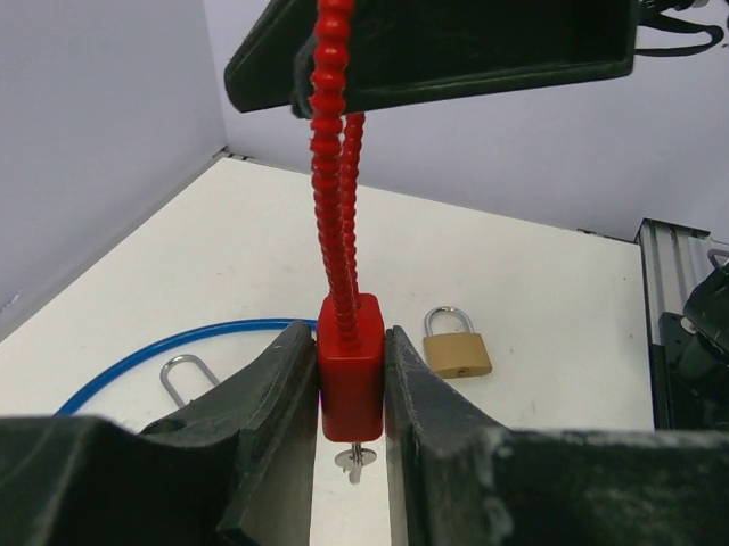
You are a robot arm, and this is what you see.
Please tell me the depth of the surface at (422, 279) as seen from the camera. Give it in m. 0.652
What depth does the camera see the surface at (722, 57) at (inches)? 23.5
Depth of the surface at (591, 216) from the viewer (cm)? 77.6
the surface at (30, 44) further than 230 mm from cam Yes
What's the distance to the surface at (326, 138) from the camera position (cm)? 8.8
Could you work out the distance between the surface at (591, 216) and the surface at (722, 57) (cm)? 26.2
